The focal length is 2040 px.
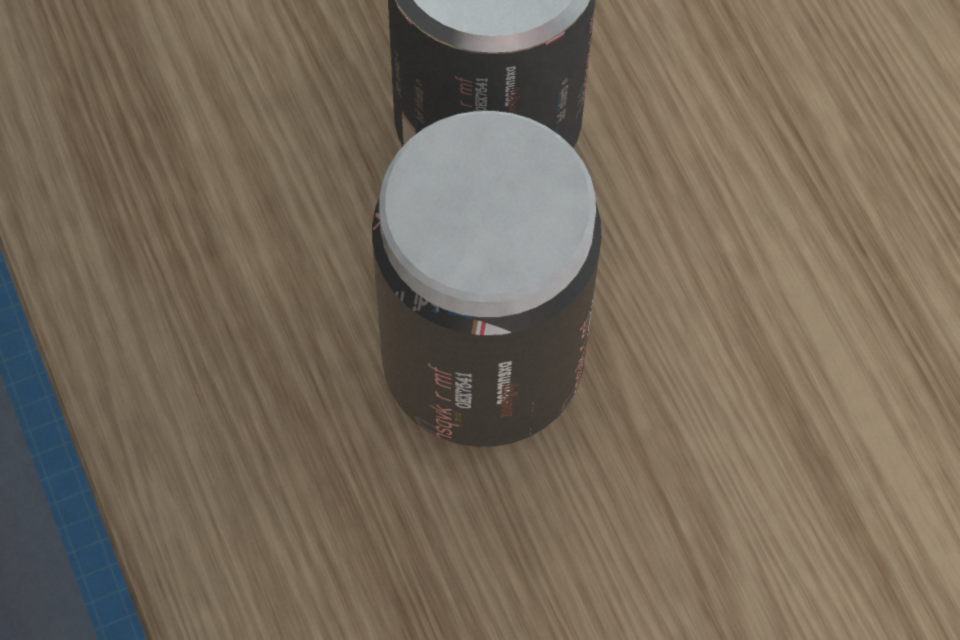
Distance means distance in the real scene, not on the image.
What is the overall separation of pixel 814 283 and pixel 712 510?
0.101m

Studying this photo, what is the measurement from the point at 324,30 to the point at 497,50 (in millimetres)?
148

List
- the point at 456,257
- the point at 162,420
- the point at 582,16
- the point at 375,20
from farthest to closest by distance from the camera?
the point at 375,20, the point at 162,420, the point at 582,16, the point at 456,257

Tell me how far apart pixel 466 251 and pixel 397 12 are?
11.0cm

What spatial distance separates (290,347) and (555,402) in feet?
0.345

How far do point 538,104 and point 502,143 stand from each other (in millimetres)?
78

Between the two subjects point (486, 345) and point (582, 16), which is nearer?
point (486, 345)

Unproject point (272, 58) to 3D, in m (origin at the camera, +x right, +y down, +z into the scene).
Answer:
(-0.083, -0.105, 0.814)

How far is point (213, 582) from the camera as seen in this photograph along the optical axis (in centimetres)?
72.2

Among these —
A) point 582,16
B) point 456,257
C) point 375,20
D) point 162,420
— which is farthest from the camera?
point 375,20

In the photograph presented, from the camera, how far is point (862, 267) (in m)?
0.777

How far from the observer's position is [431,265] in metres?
0.638

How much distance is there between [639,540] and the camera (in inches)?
28.74

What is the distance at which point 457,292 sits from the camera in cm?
63.5

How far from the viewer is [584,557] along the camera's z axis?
0.727m

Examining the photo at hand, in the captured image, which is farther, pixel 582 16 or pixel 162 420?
pixel 162 420

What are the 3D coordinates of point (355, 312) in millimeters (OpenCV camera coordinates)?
(-47, -3, 767)

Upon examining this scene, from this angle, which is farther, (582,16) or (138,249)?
(138,249)

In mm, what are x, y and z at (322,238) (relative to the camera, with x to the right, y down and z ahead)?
(-60, -31, 780)

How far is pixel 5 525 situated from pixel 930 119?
46.7 cm

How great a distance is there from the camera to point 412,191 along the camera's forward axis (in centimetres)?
64.9

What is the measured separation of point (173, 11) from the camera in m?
0.823

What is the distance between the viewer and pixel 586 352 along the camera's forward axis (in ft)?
2.497
